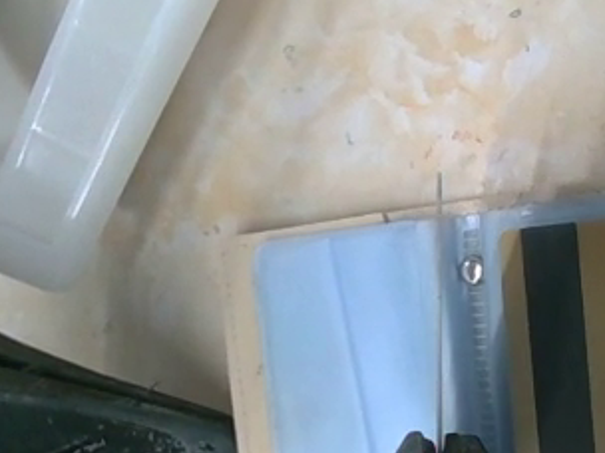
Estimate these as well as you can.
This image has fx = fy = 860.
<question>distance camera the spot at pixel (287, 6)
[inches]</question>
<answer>9.3 inches.</answer>
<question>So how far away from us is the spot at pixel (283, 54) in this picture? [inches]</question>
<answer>9.4 inches.</answer>
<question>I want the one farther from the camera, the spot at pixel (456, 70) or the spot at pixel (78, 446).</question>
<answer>The spot at pixel (78, 446).</answer>
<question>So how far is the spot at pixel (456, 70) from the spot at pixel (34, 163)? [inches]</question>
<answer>4.5 inches.</answer>
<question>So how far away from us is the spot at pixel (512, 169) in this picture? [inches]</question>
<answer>7.4 inches.</answer>
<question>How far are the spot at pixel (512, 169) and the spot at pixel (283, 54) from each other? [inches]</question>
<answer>3.0 inches.</answer>
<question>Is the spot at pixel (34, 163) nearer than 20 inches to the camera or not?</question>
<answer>Yes.</answer>
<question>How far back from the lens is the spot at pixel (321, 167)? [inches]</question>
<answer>9.0 inches.</answer>
